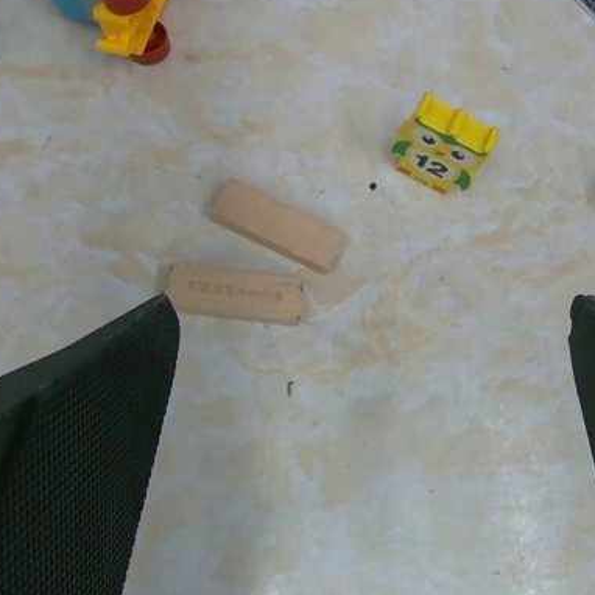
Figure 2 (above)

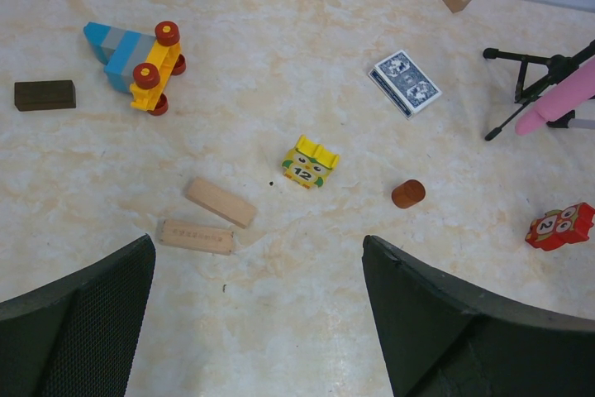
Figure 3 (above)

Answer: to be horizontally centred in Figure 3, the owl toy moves left.
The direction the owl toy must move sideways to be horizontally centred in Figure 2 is left.
